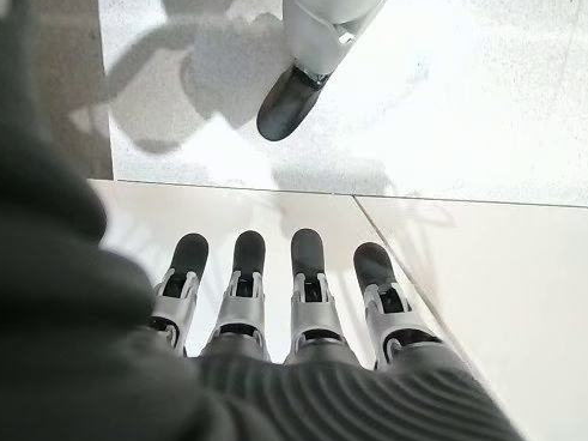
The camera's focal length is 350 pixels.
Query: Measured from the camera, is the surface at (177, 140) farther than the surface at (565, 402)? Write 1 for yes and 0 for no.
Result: 1
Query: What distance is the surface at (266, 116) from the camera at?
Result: 56.5 cm
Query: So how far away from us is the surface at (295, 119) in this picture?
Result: 56.9 cm
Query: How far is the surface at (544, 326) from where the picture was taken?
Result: 25.7 cm
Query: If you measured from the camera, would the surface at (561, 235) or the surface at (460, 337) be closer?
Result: the surface at (460, 337)
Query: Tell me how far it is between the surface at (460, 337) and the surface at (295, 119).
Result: 41.8 cm
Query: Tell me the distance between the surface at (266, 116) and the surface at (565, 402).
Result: 48.7 cm
